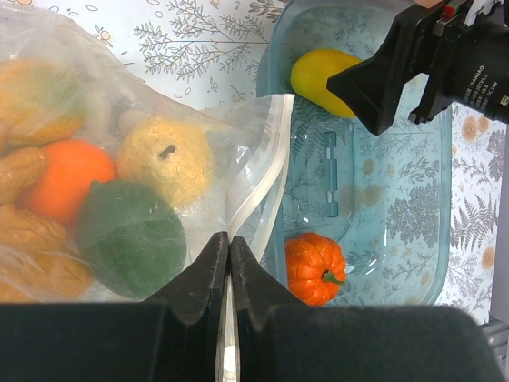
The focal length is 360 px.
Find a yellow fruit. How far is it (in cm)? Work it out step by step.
Pixel: (313, 71)
Opposite edges: (321, 108), (327, 49)
Span in the image = √((327 - 321)² + (108 - 49)²) = 59 px
Actual span ≈ 6.0 cm
Depth = focal length · actual span / span in the image = 360 · 6.0 / 59 = 36.6 cm
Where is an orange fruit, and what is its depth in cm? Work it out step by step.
Pixel: (78, 164)
Opposite edges: (53, 218), (88, 143)
Span in the image = √((88 - 53)² + (218 - 143)²) = 83 px
Actual span ≈ 5.7 cm
Depth = focal length · actual span / span in the image = 360 · 5.7 / 83 = 24.7 cm
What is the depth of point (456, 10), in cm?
23.2
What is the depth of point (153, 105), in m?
0.31
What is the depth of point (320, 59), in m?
0.36
